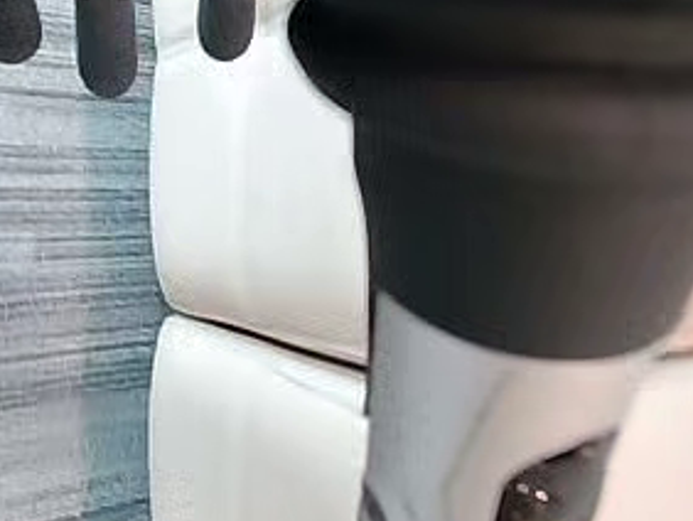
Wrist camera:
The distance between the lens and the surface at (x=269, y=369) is 0.49 m.
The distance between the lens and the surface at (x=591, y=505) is 0.09 m.
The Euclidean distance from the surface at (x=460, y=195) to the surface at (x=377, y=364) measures 0.03 m.
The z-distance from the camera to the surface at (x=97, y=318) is 0.66 m.
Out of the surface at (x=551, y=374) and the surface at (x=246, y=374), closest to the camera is the surface at (x=551, y=374).
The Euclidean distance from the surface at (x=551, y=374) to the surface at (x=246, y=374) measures 0.45 m.
